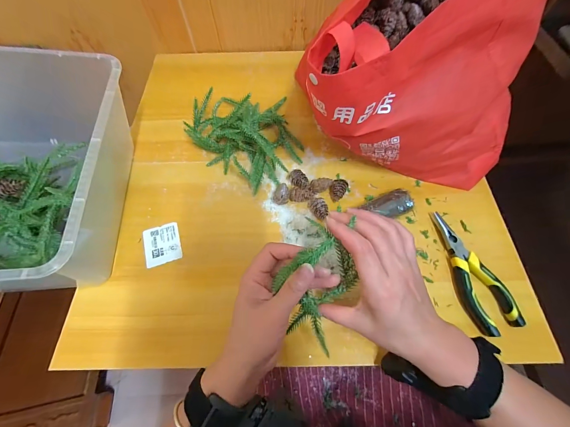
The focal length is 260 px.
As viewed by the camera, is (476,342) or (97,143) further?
(97,143)

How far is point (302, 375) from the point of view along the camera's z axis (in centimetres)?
34.9

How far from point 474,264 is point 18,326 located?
0.760m

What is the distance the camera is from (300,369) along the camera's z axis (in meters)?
0.350

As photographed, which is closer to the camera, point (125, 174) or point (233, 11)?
point (125, 174)

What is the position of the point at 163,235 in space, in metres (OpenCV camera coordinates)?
(-0.176, 0.032, 0.379)

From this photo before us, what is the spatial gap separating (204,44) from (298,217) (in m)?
0.463

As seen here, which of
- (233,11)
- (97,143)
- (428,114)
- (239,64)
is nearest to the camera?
(97,143)

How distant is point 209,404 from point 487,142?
45.4 centimetres

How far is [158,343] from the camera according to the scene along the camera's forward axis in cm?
32.0

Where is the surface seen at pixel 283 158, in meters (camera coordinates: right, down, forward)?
(-0.003, -0.093, 0.437)

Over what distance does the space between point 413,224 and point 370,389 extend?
23.2 centimetres

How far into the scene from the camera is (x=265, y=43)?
1.834 feet

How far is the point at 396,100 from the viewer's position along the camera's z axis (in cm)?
30.1

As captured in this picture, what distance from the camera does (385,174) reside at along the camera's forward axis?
0.425 metres

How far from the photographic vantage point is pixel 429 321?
228mm

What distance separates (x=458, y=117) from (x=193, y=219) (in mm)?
386

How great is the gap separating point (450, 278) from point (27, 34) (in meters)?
0.932

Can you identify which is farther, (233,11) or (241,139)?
(233,11)

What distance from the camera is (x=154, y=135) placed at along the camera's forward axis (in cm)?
47.2

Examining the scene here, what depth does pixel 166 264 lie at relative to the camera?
14.08 inches

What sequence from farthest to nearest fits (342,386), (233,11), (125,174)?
(233,11) > (125,174) > (342,386)

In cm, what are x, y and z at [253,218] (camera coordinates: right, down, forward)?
(-4.8, 0.7, 39.2)
